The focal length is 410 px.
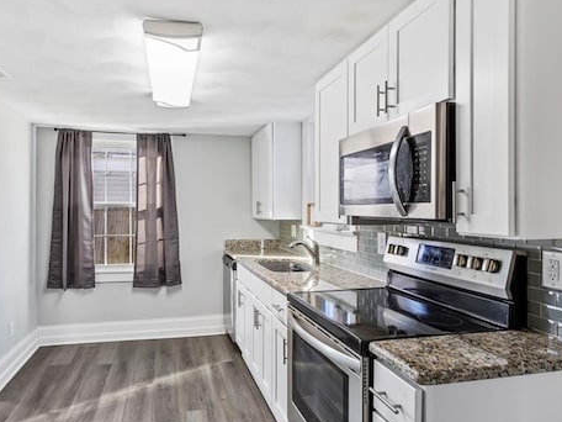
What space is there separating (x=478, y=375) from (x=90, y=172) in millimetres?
3975

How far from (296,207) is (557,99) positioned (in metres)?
2.78

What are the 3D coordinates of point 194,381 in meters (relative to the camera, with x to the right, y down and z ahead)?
(-0.69, 1.36, 3.21)

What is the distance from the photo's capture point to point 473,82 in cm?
130

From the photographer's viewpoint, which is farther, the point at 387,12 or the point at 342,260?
the point at 342,260

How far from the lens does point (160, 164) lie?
4321mm

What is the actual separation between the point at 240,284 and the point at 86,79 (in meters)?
2.00

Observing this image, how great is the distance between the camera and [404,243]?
212 centimetres

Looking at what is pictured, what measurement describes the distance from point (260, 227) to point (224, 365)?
5.43ft

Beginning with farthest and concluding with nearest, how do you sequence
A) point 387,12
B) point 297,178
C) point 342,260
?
point 297,178
point 342,260
point 387,12

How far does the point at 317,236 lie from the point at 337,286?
0.96 meters

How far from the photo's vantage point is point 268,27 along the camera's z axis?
1857 millimetres

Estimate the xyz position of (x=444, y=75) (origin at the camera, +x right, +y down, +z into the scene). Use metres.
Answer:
(0.54, -0.45, 1.41)

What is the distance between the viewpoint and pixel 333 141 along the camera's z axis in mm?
2297

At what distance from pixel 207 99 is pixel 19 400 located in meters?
2.57

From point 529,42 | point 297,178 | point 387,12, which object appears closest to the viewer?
point 529,42

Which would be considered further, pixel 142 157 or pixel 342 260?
pixel 142 157

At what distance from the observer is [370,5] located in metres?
1.68

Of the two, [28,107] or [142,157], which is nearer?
[28,107]

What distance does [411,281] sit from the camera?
2.04 m

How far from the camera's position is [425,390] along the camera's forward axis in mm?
1125

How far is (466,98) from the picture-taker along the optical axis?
1331mm

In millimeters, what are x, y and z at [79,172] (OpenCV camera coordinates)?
(-2047, -393, 4078)
